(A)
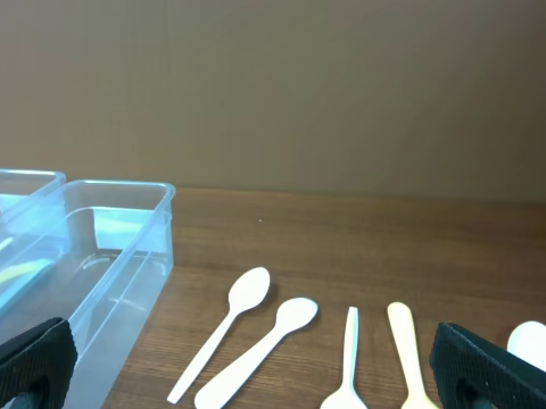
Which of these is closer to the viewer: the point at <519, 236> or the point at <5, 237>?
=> The point at <5, 237>
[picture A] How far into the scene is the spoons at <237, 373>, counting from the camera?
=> ~30.1 centimeters
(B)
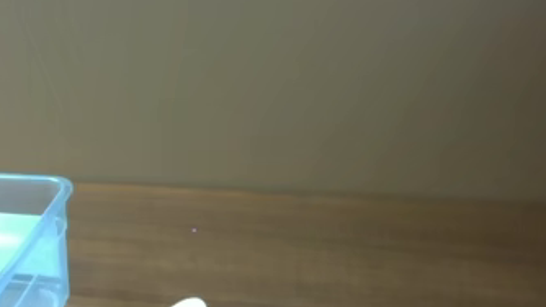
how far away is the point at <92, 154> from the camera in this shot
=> ~61.9 centimeters
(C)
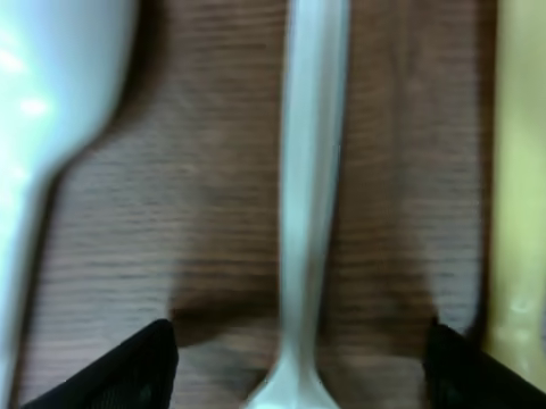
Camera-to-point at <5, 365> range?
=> ~10.7 centimeters
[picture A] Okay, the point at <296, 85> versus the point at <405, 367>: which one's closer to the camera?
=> The point at <405, 367>
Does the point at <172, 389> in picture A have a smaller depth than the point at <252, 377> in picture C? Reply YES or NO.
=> NO
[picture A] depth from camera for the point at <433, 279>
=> ~42.9 centimeters
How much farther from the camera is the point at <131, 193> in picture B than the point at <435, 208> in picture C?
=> 51.9 centimeters
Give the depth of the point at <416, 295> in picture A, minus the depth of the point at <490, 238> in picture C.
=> 31.5 centimeters
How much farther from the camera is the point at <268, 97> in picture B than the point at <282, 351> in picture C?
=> 50.1 centimeters
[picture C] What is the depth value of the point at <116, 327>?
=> ~10.2 centimeters
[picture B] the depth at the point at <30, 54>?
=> ~57.2 centimeters
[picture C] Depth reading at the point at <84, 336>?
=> ~10.4 centimeters
